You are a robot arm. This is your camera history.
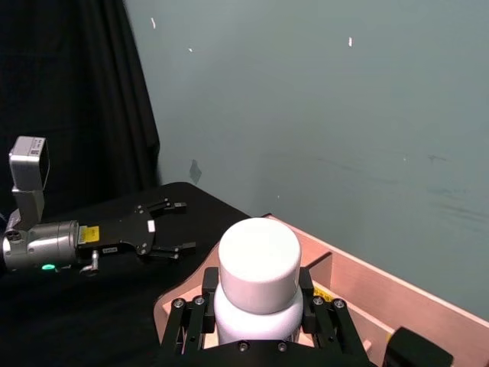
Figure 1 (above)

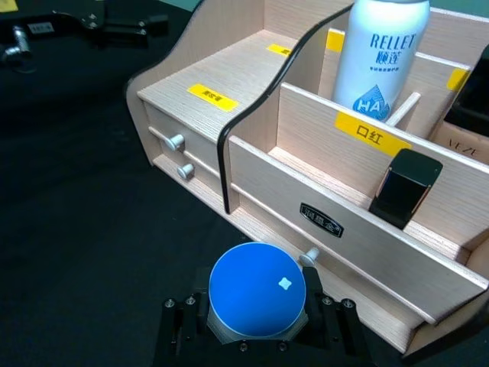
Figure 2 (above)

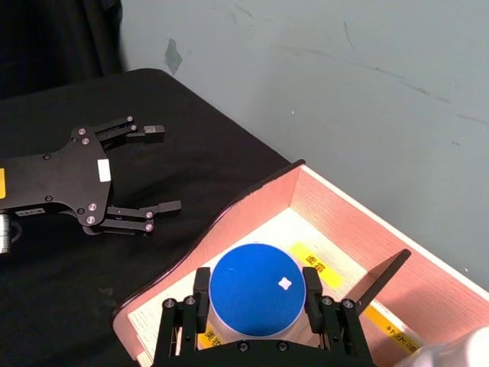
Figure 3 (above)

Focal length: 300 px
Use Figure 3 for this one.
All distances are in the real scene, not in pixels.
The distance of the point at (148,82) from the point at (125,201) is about 350 mm.
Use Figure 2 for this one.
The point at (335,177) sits 235 mm from the camera.
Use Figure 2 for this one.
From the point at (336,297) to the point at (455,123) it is 137 mm.
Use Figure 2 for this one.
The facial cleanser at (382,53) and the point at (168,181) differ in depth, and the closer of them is the facial cleanser at (382,53).
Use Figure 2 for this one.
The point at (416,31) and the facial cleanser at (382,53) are 20 mm apart.
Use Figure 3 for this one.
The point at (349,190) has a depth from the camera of 429 mm.
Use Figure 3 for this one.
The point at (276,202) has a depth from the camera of 273 mm.
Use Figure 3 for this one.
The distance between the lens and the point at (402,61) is 305 mm.
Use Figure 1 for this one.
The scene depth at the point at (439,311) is 268 mm.
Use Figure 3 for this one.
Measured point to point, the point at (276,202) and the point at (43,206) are 186 mm apart.
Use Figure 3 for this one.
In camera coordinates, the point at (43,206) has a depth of 222 mm.
